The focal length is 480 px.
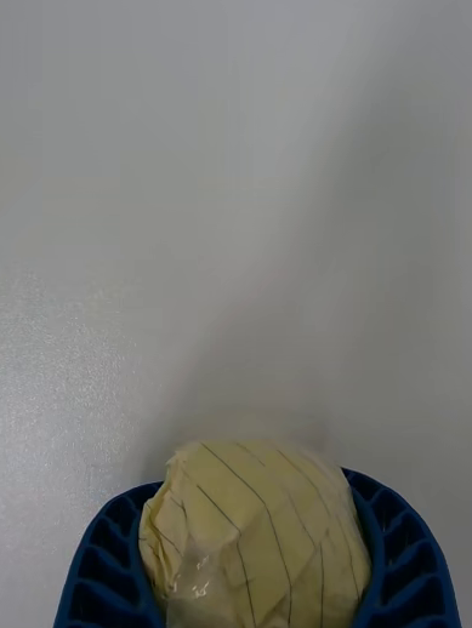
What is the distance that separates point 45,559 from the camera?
0.134m

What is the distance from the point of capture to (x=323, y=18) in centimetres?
14.2

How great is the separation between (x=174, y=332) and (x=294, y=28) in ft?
0.312

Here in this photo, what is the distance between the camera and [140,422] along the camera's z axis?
136 mm

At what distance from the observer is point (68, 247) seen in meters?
0.135

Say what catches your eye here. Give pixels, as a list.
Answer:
- pale yellow trash ball (257, 551)

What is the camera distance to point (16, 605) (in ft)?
0.436

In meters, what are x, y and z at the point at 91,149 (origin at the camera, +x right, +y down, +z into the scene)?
(-0.040, -0.046, 0.135)

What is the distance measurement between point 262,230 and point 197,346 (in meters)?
0.038

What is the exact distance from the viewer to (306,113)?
0.141 m

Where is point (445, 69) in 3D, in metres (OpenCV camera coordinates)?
(0.064, -0.074, 0.145)

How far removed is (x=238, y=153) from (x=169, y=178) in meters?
0.021

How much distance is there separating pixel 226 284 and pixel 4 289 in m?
0.061

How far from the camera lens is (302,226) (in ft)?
0.463

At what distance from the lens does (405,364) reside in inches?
5.67
